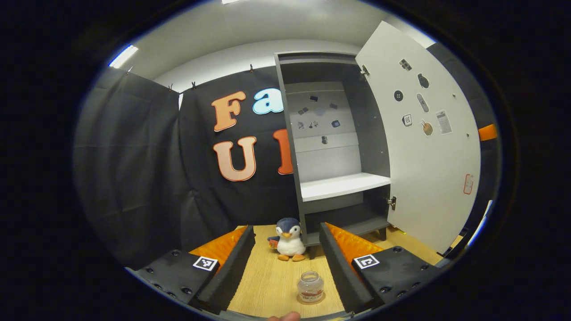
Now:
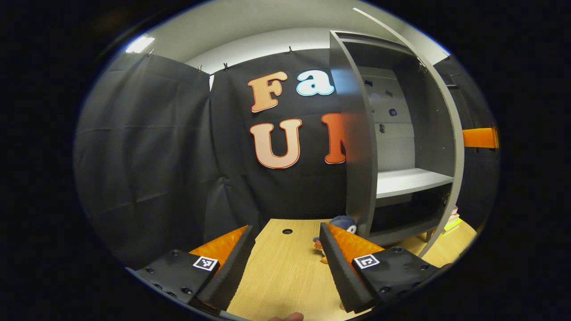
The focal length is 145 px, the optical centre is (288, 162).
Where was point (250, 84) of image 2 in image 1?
[213, 104]
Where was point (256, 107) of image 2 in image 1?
[218, 127]
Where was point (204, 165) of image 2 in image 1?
[176, 179]
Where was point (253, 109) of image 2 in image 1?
[215, 129]
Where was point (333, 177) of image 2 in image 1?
[285, 186]
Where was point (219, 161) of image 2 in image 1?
[189, 176]
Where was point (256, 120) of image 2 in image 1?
[218, 138]
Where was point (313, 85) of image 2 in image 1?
[267, 104]
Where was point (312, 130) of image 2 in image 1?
[266, 146]
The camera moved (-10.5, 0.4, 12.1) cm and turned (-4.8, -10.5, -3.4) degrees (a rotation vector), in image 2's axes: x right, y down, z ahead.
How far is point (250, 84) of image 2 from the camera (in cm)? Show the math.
Same point in image 1: (213, 104)
Lens distortion: too large to triangulate
Depth by eye ~ 84.9 cm
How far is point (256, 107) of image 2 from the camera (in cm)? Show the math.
Same point in image 1: (218, 127)
Lens distortion: too large to triangulate
Depth by eye ~ 85.6 cm
